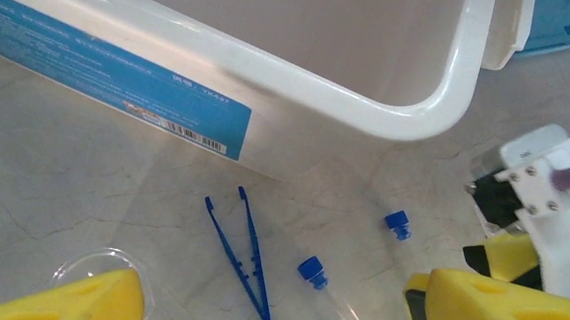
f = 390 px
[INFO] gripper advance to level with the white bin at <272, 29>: 27.3 centimetres.
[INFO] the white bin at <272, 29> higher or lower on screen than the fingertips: Higher.
